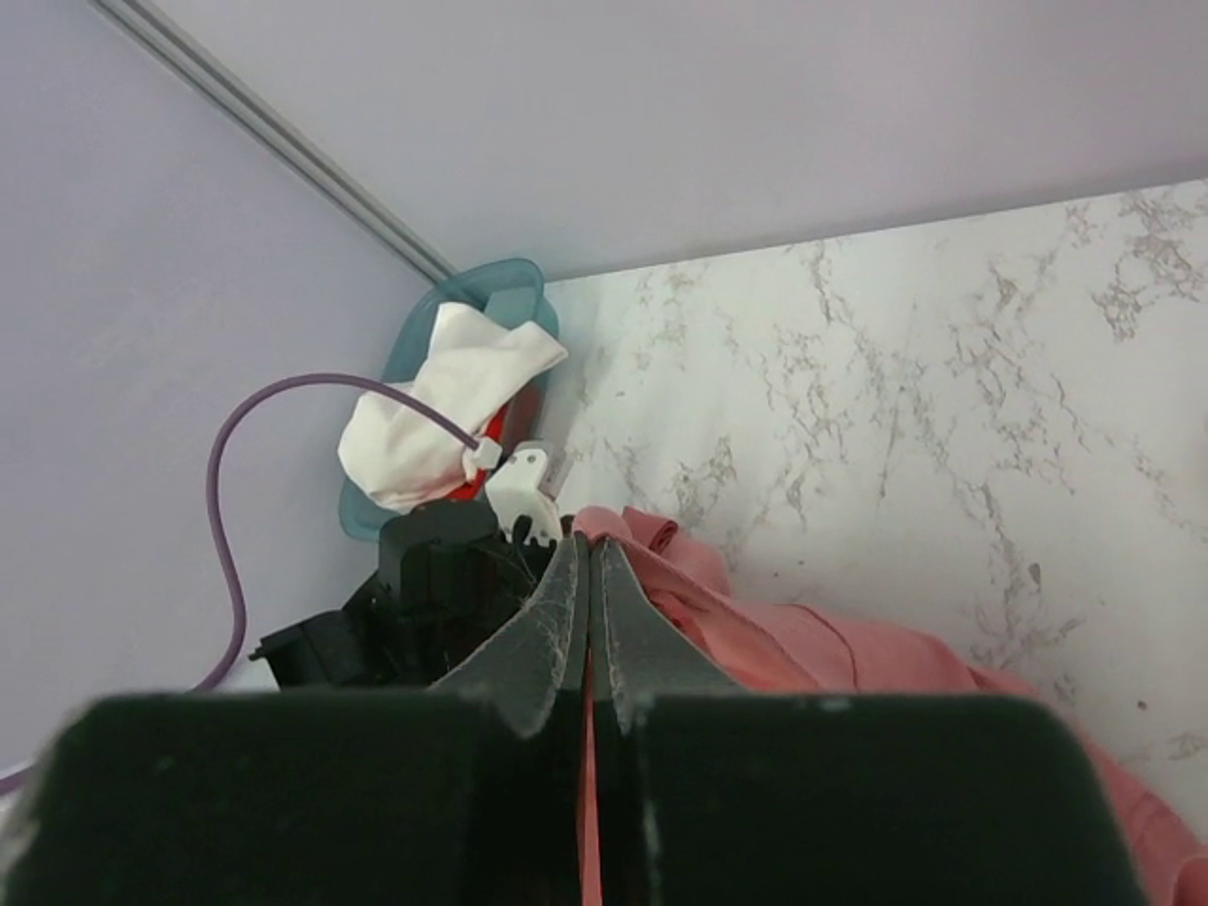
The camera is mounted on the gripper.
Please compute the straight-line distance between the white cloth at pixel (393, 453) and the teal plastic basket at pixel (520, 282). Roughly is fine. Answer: 256 millimetres
